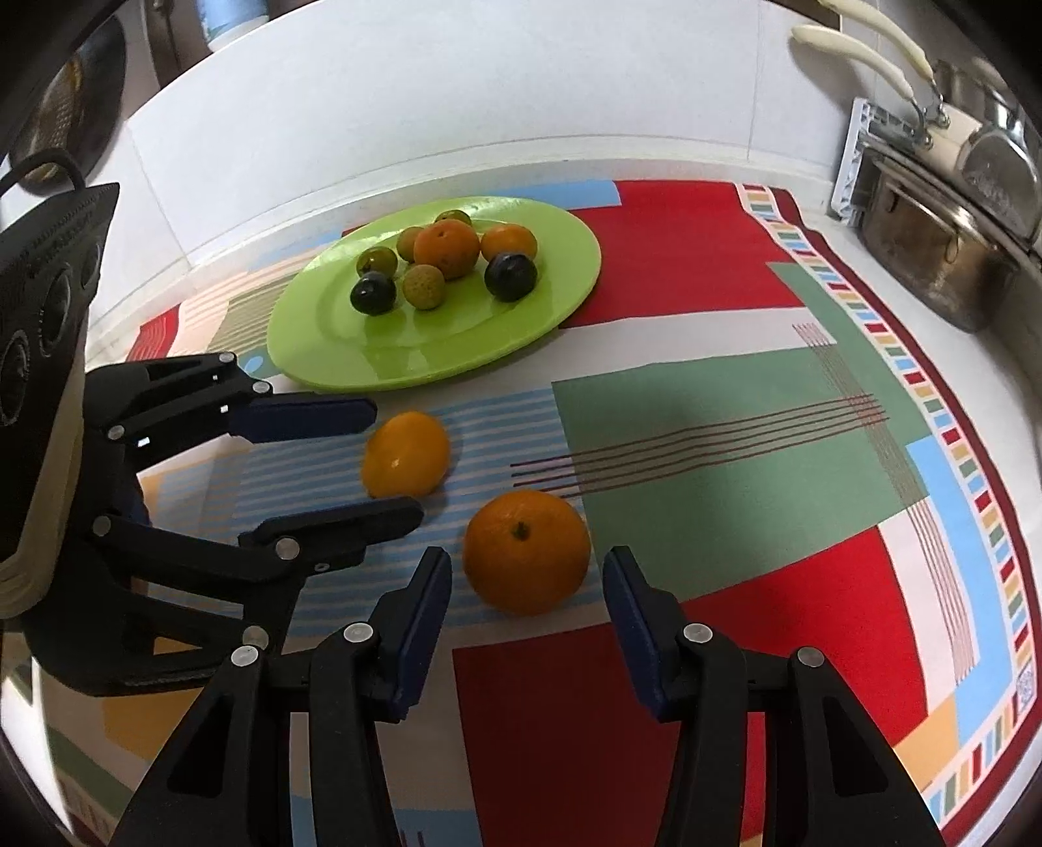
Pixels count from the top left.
Query: When the bigger orange near (526, 542) is moved to the green plate near (327, 345), is the motion up or down in the image?
Result: Up.
Query: Would you say the bigger orange near (526, 542) is narrower than 2 cm? Reply YES or NO.
Result: NO.
Query: relative to the green plate near (327, 345), is the bigger orange near (526, 542) left or right in the picture?
Result: Right.
Query: would the smaller orange near (407, 457) travel farther from the camera or closer to it on its way to the green plate near (327, 345)?
Result: Farther.
